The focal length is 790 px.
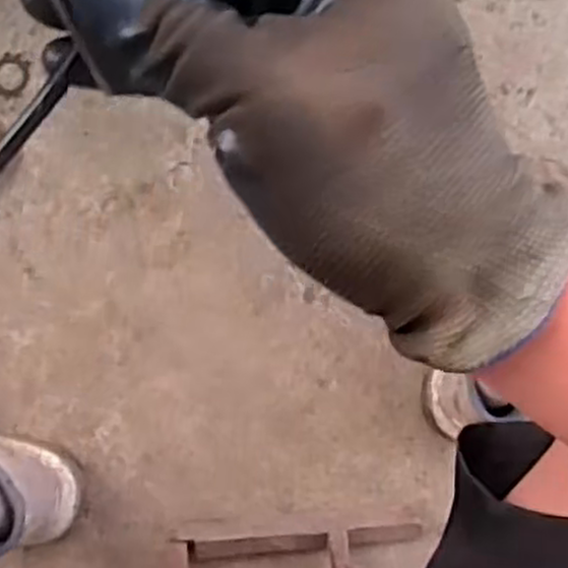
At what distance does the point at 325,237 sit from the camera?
0.20 metres

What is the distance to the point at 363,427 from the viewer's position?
2.801 feet

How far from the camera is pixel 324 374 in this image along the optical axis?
2.807 feet

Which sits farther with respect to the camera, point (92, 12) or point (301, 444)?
point (301, 444)

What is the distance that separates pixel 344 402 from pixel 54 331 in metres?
0.32

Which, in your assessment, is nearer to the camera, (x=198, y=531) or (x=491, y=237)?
(x=491, y=237)

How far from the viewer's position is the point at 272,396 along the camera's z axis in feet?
2.81

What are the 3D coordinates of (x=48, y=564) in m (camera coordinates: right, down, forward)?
(-0.243, 0.289, 0.840)

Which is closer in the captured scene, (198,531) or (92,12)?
(92,12)

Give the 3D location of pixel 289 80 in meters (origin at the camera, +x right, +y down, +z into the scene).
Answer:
(0.001, -0.049, 0.188)

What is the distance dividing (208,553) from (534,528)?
1.606 feet

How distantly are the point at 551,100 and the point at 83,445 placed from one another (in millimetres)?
648

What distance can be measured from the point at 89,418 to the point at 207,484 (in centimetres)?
14.4

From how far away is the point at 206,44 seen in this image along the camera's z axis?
193 millimetres

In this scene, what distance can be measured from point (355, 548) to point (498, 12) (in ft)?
2.02

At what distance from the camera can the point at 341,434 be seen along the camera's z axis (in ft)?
2.79

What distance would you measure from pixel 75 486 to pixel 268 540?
0.669ft

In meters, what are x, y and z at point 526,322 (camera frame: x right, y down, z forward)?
(0.063, 0.010, 0.203)

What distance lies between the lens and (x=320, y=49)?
0.626 feet

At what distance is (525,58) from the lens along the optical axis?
0.89 meters

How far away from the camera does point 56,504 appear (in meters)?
0.78
